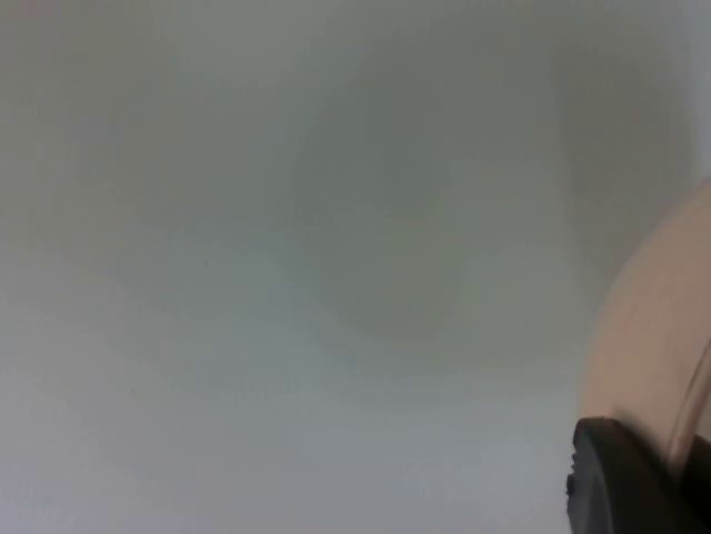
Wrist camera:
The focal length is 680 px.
Need the closer of pixel (6, 216) and pixel (407, 461) to the camera.
pixel (6, 216)

In this picture, how far from the camera is pixel (524, 148) in cm? Roughly is fine.
23

From this vantage point, how far off is pixel (277, 375) in cm? Roughly is fine.
23

Work out how far pixel (373, 228) is from pixel (524, 148). Use cm. Roughly is fine.
6

Depth of pixel (401, 285) from the viewer in cm? Roughly is fine.
23

Would you say pixel (123, 458) sits under 41 cm away from the camera? Write 1 for yes and 0 for no.
1

Distance of pixel (373, 228) from the lens in cm? Roughly is fine.
23

